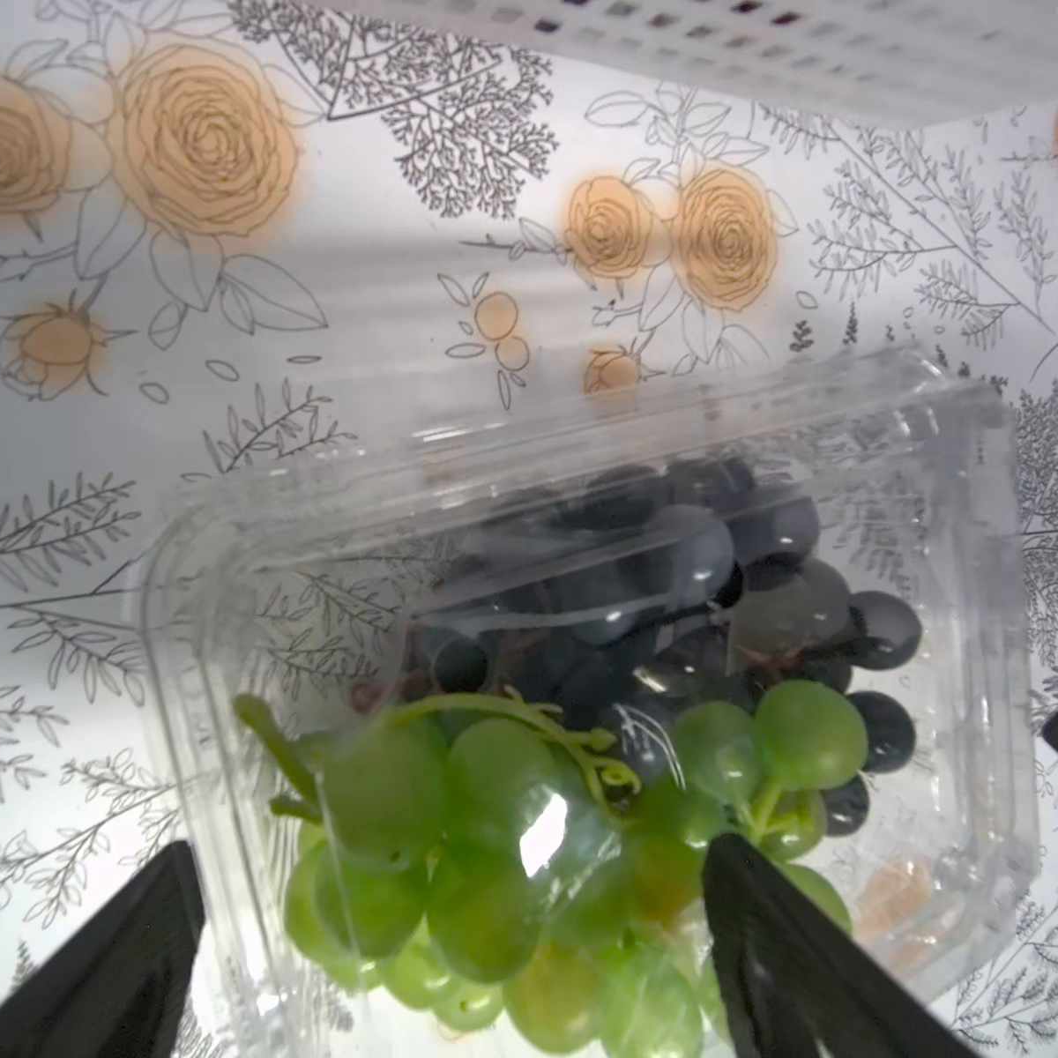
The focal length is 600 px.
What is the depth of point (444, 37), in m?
0.15
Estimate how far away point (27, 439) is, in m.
0.13
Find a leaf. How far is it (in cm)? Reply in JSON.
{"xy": [111, 226], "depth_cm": 13.1}
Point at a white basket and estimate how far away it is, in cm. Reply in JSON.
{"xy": [869, 60], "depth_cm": 14.1}
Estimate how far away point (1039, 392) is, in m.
0.23
